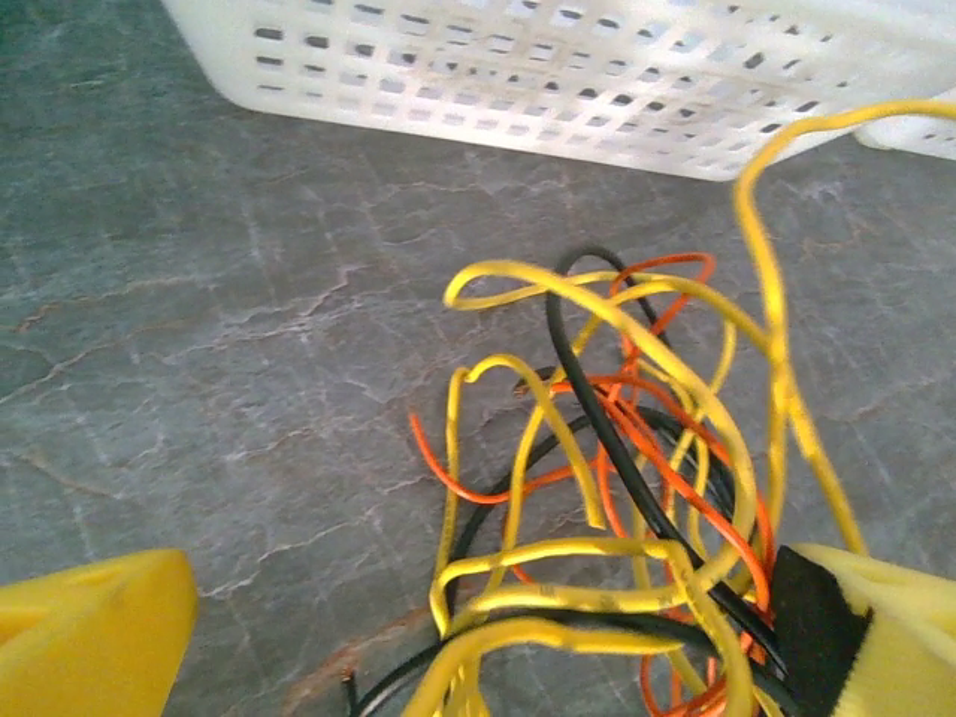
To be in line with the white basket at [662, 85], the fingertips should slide 4.8 cm right.
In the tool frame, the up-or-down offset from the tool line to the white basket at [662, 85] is 7.0 cm up.
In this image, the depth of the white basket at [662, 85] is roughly 15.4 cm.
